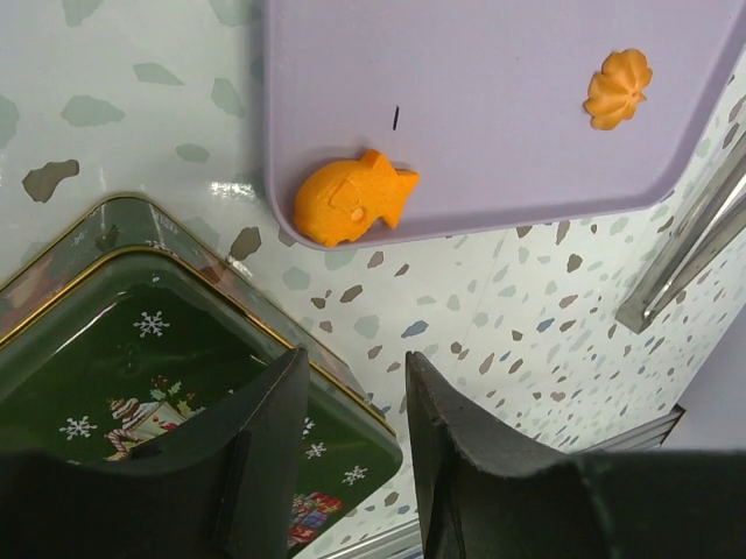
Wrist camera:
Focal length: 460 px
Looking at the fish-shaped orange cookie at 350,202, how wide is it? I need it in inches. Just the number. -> 1.4
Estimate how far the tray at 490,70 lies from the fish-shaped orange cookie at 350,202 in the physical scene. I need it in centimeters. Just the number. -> 9.6
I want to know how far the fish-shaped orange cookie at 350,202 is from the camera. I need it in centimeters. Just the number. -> 18.9
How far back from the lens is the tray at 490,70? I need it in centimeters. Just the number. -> 21.3
